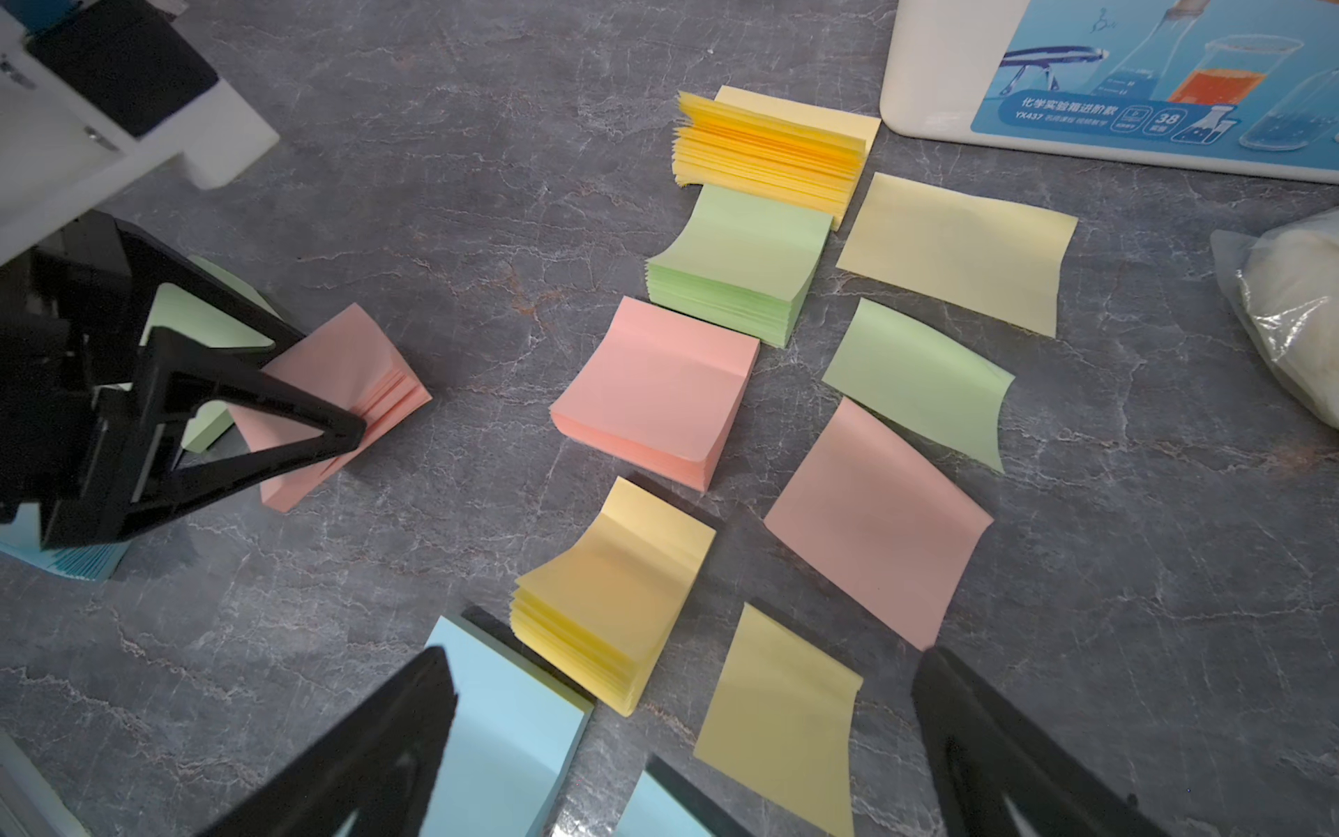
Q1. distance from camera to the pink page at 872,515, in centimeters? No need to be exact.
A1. ~21 cm

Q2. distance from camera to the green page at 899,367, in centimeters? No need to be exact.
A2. ~23 cm

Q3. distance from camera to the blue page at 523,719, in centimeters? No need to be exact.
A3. ~19 cm

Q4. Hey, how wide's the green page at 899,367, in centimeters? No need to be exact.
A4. ~5 cm

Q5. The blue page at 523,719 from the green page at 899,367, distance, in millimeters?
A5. ~221 mm

